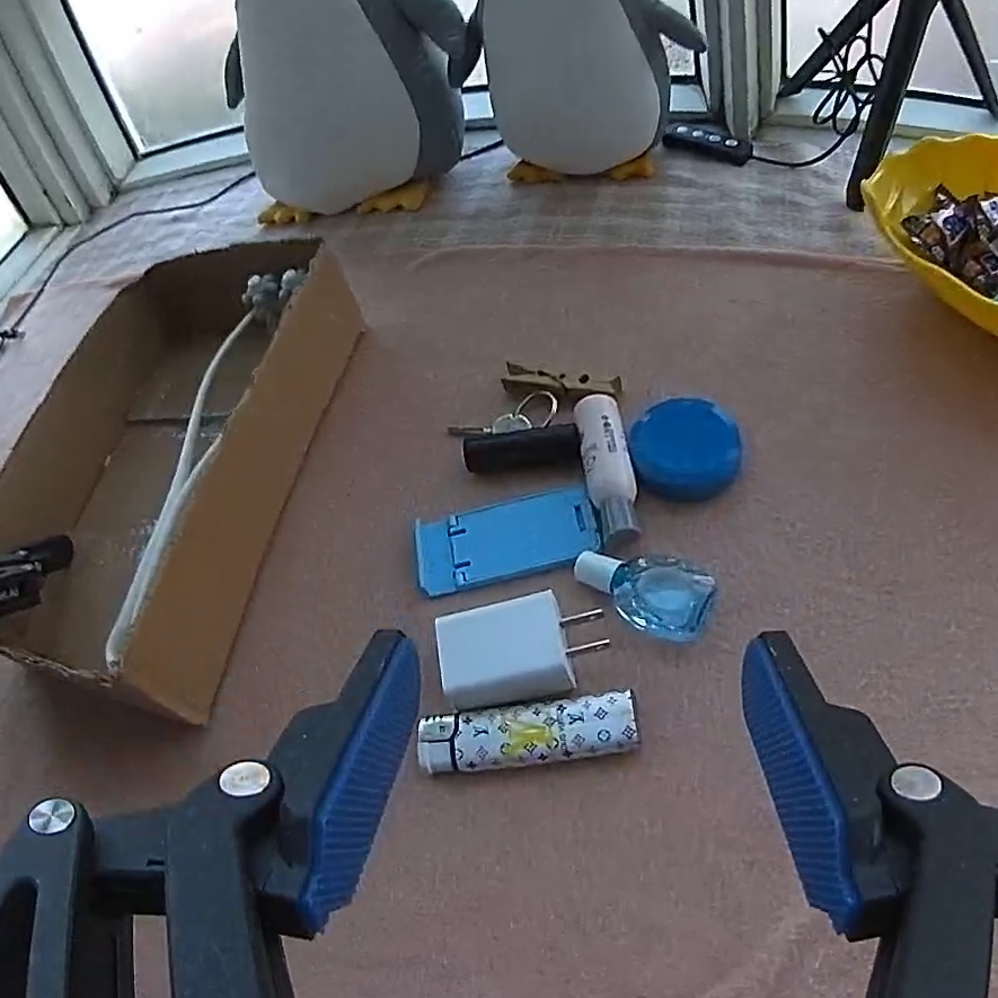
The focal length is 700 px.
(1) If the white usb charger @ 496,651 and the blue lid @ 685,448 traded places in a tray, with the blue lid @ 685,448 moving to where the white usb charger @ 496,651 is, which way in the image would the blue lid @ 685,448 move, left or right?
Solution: left
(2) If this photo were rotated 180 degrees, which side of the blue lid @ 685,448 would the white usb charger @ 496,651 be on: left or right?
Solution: right
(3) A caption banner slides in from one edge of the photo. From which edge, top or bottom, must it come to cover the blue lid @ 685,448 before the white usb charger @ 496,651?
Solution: top
